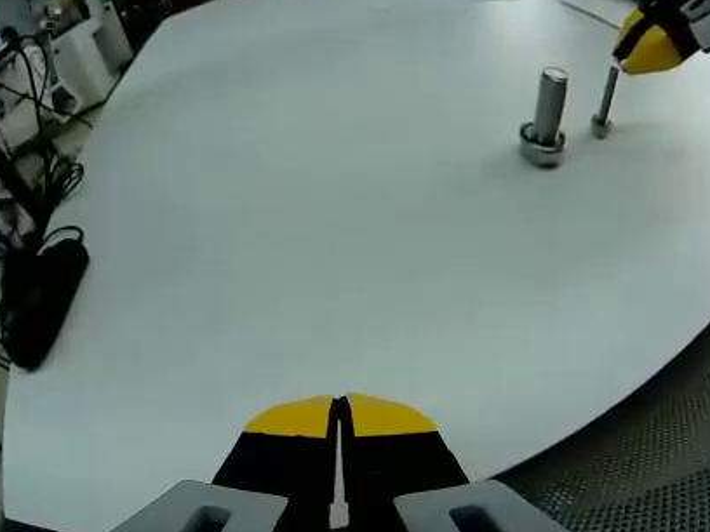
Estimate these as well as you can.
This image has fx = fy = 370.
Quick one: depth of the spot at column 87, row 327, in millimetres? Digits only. 203
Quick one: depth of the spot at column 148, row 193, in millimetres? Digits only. 277
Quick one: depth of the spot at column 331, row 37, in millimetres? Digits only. 423
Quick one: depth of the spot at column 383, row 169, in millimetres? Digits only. 250
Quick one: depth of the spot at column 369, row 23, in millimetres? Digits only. 440
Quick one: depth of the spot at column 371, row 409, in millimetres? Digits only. 101
